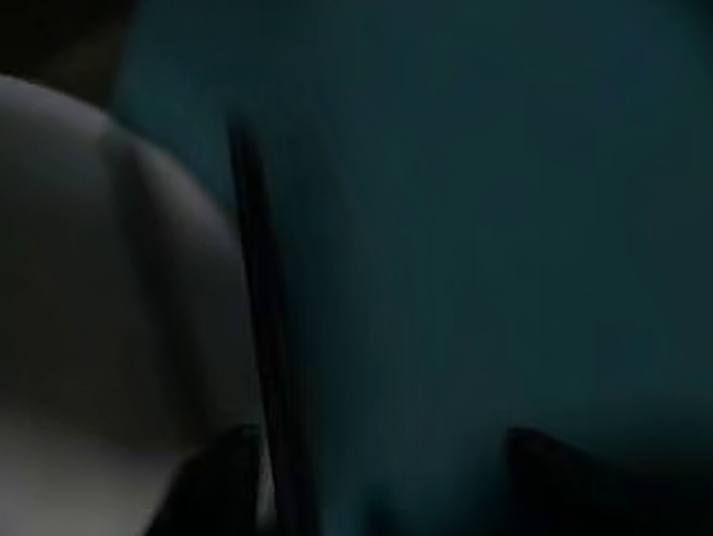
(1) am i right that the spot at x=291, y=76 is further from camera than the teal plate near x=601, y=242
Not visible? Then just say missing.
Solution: Yes.
